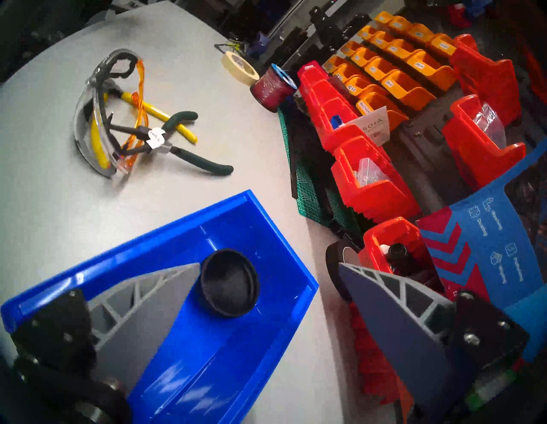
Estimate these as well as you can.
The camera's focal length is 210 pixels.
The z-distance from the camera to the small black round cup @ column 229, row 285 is 17 centimetres.
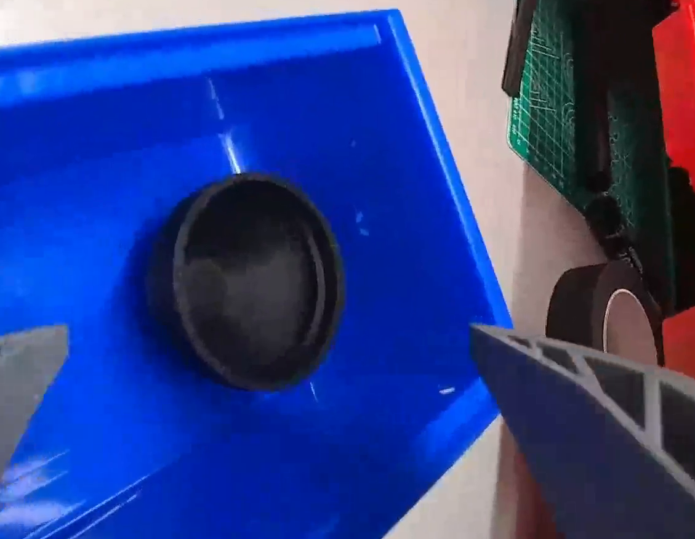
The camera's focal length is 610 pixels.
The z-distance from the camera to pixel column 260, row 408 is 19 centimetres.
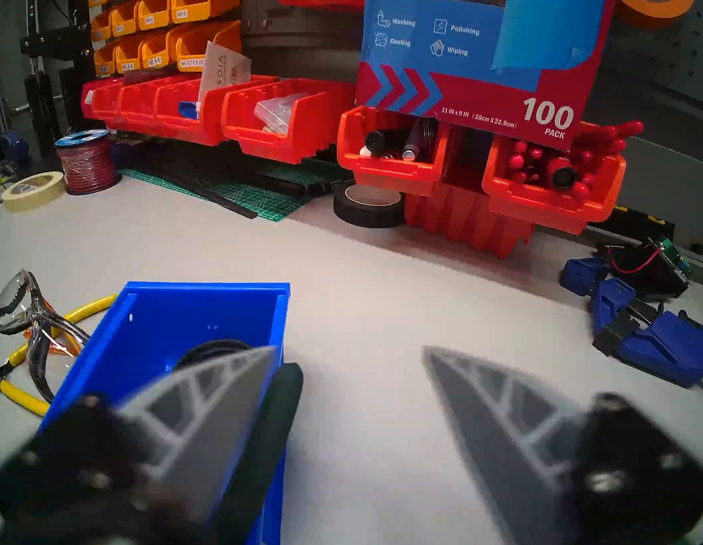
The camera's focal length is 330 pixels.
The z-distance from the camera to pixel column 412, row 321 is 29 centimetres.
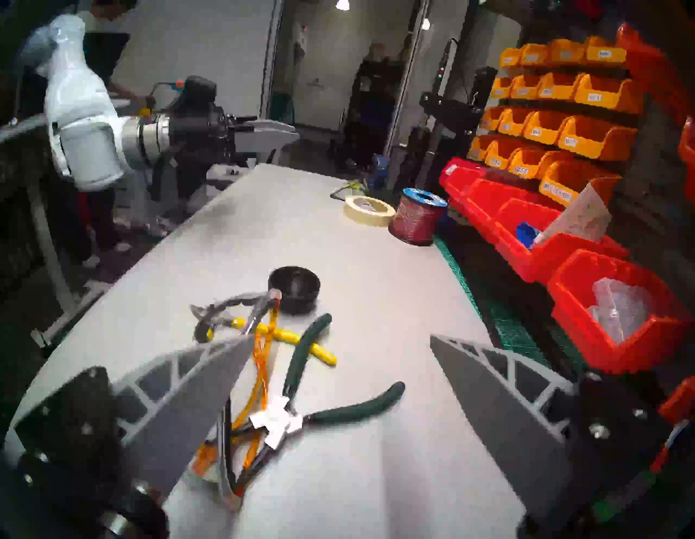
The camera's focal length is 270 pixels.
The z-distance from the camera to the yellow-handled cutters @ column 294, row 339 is 25 centimetres.
